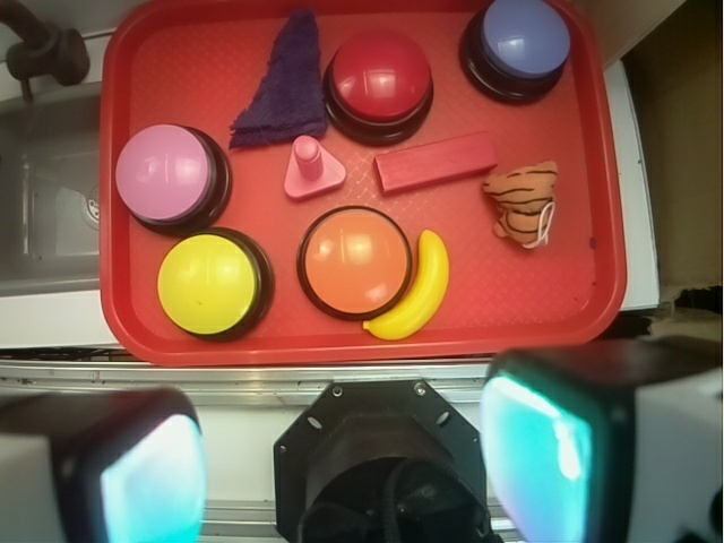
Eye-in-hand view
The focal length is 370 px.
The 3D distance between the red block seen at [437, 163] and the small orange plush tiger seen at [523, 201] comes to 6.9 centimeters.
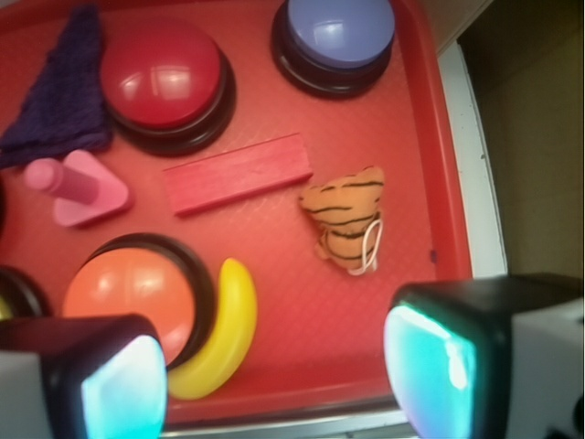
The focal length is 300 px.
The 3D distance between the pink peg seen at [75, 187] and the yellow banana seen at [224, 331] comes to 11.5 centimeters.
